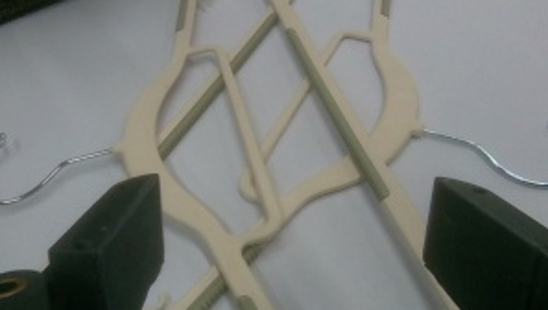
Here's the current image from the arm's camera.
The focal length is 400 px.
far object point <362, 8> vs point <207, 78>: Point <362, 8>
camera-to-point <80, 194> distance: 206 mm
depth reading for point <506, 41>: 274 mm
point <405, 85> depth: 247 mm
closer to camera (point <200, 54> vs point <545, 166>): Point <545, 166>
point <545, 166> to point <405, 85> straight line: 85 mm
